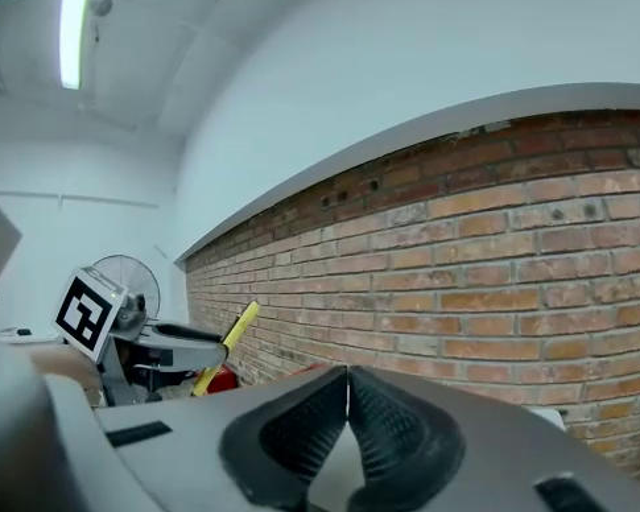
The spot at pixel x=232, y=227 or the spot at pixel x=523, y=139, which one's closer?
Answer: spot at pixel x=523, y=139
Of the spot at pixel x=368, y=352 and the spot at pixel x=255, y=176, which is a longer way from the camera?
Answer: spot at pixel x=255, y=176
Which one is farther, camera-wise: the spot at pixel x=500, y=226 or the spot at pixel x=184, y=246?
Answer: spot at pixel x=184, y=246
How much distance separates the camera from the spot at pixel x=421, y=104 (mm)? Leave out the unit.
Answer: 319
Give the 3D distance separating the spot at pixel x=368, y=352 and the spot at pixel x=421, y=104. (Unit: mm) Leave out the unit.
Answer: 640
